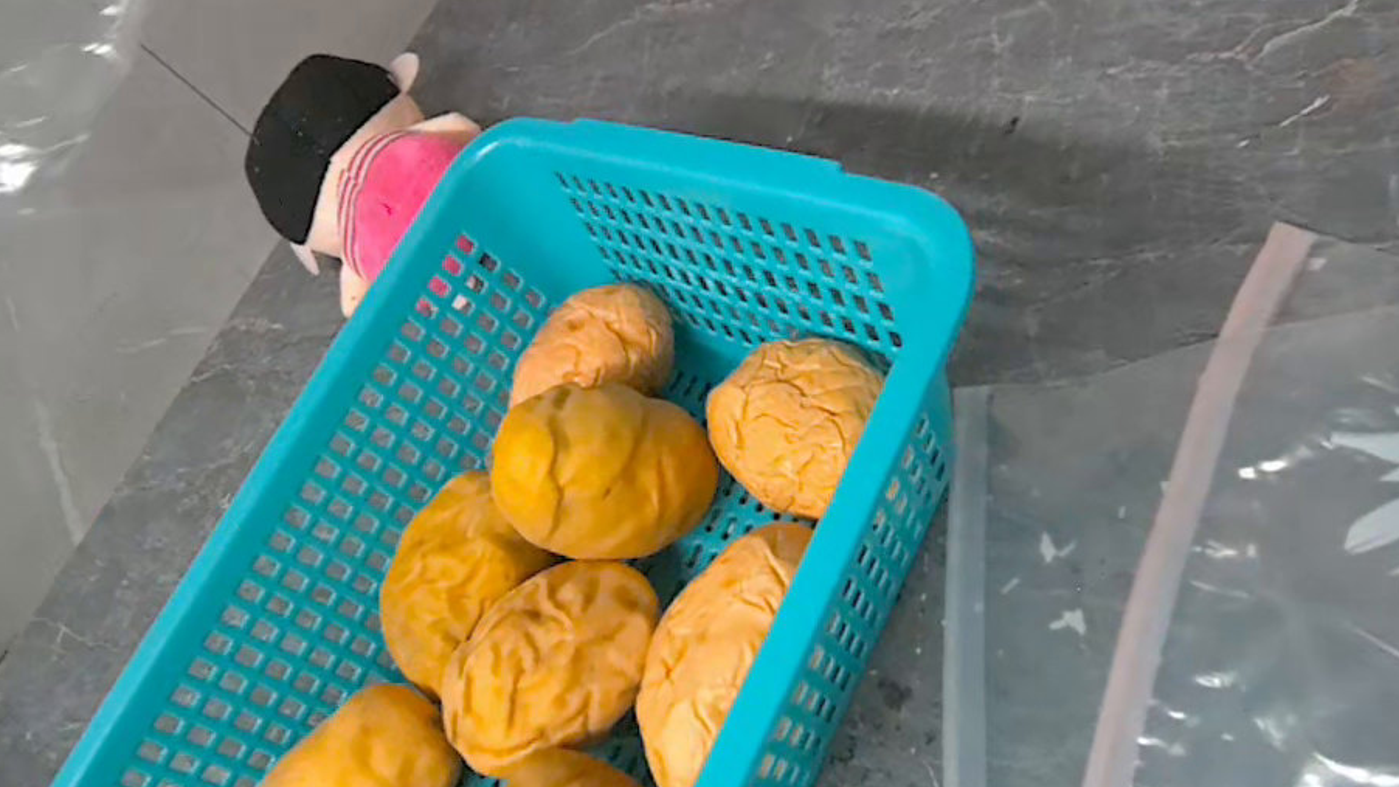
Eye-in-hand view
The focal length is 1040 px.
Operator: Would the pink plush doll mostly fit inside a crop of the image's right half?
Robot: no
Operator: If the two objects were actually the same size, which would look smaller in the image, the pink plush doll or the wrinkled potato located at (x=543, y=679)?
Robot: the pink plush doll
